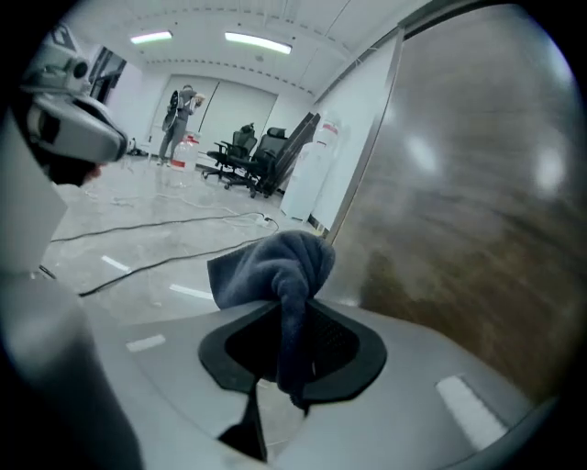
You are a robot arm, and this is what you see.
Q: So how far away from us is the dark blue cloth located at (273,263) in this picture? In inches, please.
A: Around 4.0 in.
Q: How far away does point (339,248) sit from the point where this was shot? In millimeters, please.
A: Around 157 mm.
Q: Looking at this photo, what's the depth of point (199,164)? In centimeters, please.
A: Around 272.3 cm.
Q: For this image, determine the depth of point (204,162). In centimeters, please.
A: Around 278.0 cm.
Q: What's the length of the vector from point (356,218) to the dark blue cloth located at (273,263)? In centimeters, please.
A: Around 10.0 cm.
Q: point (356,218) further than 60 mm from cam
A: Yep.
